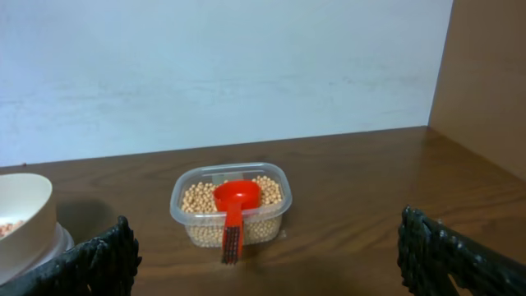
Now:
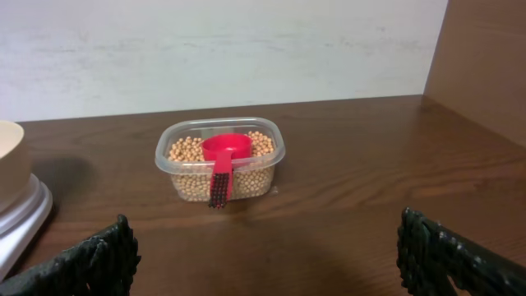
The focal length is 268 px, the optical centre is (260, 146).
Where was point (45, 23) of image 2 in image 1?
[70, 75]
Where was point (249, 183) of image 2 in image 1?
[258, 230]
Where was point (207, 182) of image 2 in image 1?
[219, 231]
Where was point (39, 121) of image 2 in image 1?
[60, 161]
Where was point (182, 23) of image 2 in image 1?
[193, 69]
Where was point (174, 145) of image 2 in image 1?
[187, 192]
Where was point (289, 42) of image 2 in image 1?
[294, 82]
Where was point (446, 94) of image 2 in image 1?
[450, 127]
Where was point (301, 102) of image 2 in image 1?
[307, 137]
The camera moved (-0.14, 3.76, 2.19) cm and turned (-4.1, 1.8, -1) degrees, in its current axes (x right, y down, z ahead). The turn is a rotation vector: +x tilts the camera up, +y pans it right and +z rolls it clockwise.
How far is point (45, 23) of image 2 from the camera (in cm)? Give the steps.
Same point in image 1: (70, 75)
Lens distortion: small
With the camera's turn undone = (70, 75) rotated by (4.1, -1.8, 1) degrees = (54, 49)
Shift in y = 49 − 23 = 26 px
Pixels from centre = 49 − 146 = -97 px
Depth = (focal length × move down − pixels from centre × move ahead) / shift = (268 × 3.76 − (-97) × 2.19) / 26 = (1007.68 − (-212.43)) / 26 = 1220.11 / 26 = 46.9 cm
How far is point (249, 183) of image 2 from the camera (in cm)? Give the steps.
Same point in image 1: (258, 230)
Lens distortion: small
With the camera's turn undone = (258, 230) rotated by (4.1, -1.8, 1) degrees = (248, 209)
Shift in y = 209 − 183 = 26 px
Pixels from centre = 209 − 146 = 63 px
Depth = (focal length × move down − pixels from centre × move ahead) / shift = (268 × 3.76 − 63 × 2.19) / 26 = (1007.68 − 137.97) / 26 = 869.71 / 26 = 33.5 cm
